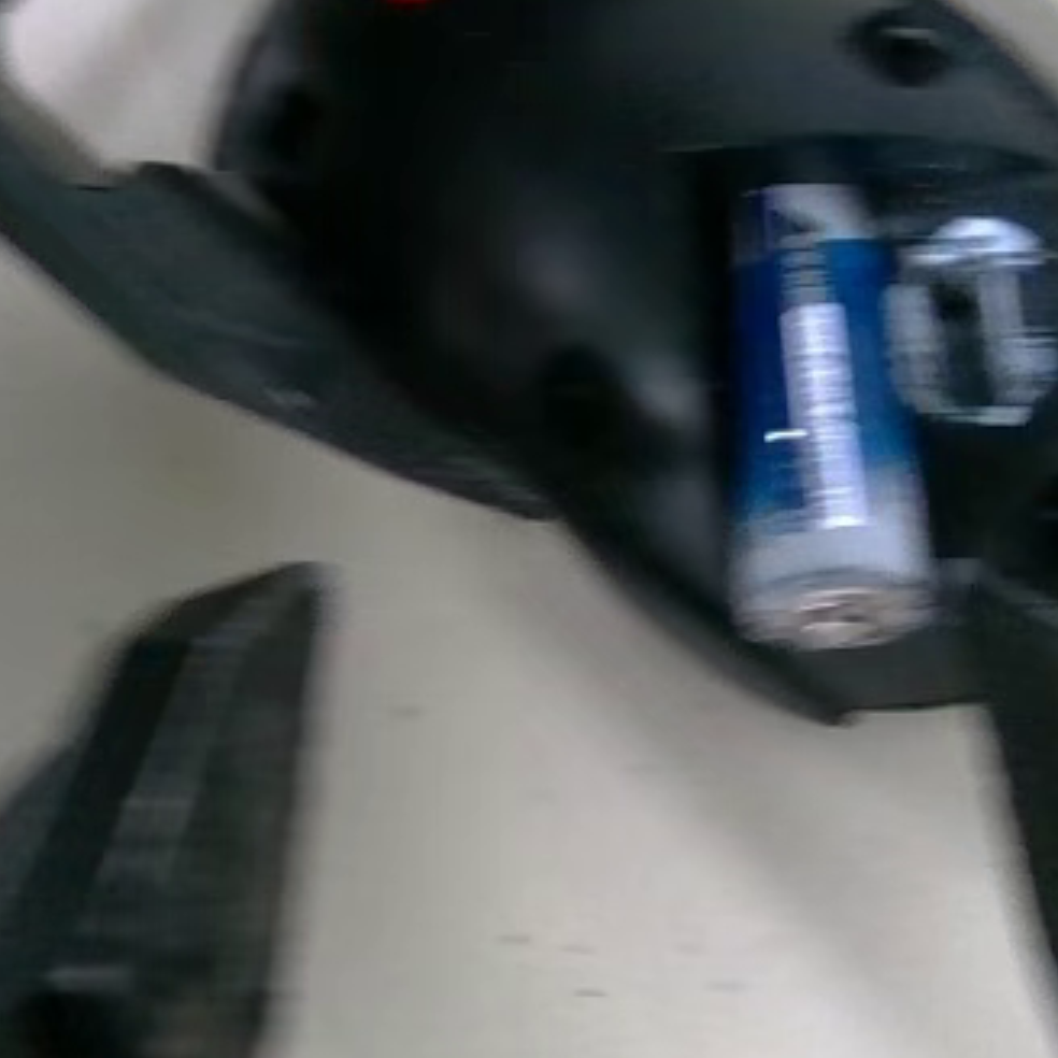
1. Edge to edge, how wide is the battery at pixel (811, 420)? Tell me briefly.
Close to 1.5 cm.
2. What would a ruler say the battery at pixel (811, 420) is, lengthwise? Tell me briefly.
4.1 cm.
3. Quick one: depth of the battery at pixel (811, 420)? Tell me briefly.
The battery at pixel (811, 420) sits about 10.6 cm away.
